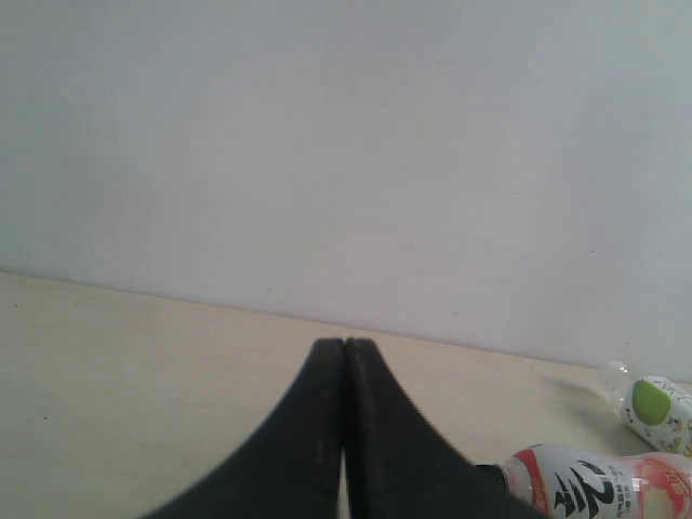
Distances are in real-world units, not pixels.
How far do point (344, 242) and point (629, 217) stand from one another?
35.8 cm

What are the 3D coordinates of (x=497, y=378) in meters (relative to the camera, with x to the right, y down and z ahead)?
(0.191, 0.178, 0.665)

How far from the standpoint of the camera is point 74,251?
0.689 metres

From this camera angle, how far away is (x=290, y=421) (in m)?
0.081

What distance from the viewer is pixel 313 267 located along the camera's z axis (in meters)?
0.697

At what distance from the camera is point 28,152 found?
64.4cm

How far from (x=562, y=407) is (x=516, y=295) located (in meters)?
0.148

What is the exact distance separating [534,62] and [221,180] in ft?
1.281

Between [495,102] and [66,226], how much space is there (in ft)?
1.798

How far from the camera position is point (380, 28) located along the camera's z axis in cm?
59.2

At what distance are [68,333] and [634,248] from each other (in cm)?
68.4

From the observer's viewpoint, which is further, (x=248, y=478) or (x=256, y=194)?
(x=256, y=194)

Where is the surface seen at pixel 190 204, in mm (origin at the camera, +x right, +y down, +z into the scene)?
(-191, -38, 667)

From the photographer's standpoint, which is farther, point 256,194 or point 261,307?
point 261,307

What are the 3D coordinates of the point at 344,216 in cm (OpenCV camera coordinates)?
(0.1, -2.4, 67.1)

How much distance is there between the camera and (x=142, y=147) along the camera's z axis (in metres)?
0.641

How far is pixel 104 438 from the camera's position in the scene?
0.444m

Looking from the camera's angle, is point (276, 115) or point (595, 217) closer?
point (276, 115)

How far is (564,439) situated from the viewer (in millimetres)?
566

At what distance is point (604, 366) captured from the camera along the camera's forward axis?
2.453 feet

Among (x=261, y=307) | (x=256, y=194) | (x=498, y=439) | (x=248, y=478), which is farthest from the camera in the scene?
(x=261, y=307)

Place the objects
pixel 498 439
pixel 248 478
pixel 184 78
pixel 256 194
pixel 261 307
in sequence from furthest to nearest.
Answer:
pixel 261 307
pixel 256 194
pixel 184 78
pixel 498 439
pixel 248 478

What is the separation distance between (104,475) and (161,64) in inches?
16.75
